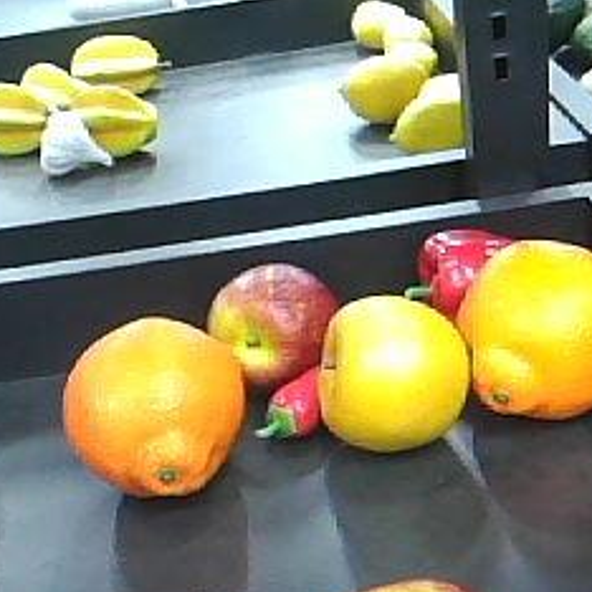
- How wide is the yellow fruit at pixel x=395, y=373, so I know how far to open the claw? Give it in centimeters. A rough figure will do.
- 8 cm
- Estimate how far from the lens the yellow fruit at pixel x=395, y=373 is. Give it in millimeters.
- Close to 635 mm.
